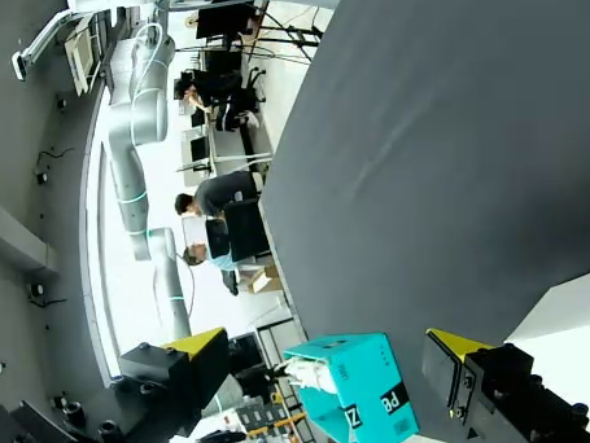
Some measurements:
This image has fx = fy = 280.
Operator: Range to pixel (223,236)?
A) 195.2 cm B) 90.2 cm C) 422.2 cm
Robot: A
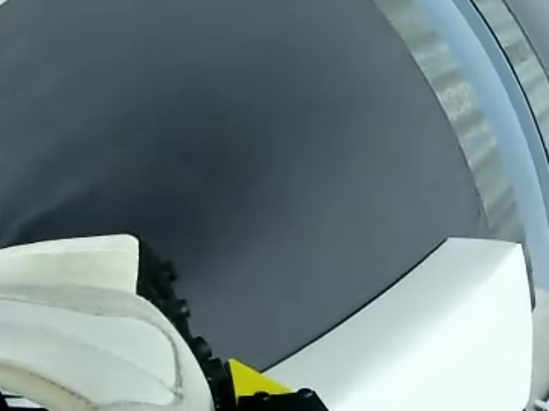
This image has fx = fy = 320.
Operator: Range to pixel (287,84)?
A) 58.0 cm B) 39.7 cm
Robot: B
